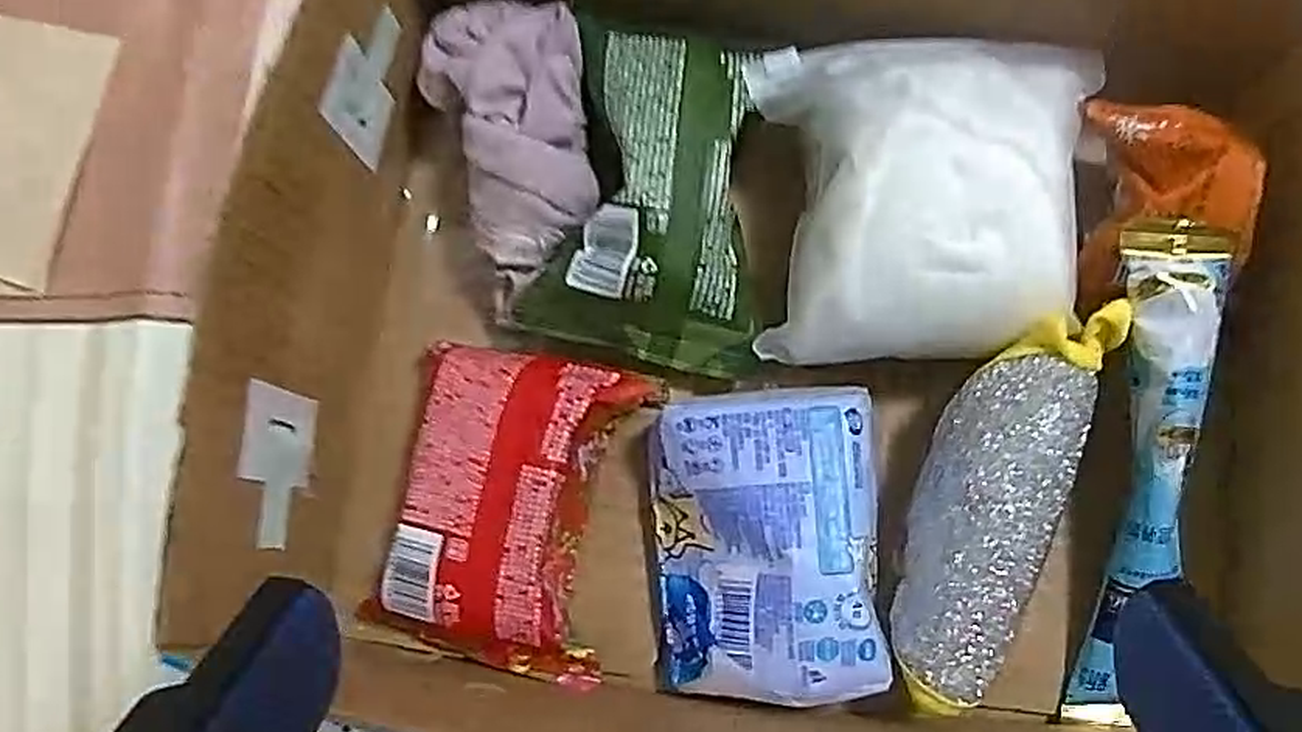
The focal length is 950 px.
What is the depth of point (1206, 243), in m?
0.304
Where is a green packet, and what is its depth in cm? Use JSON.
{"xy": [662, 201], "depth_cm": 34.0}
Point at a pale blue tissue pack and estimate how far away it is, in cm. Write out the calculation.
Location: (771, 543)
Edges: (652, 558), (875, 544)
Apparent size = sqrt((875 - 652)**2 + (558 - 544)**2) = 223 px
Actual size ~ 7.8 cm
Distance from the camera = focal length * actual size / apparent size = 950 * 7.8 / 223 = 33.2 cm
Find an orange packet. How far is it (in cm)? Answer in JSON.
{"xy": [1175, 170], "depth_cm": 31.2}
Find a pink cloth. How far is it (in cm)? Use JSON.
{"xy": [515, 123], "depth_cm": 34.7}
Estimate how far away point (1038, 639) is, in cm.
32.5
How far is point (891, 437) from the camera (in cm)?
34.9
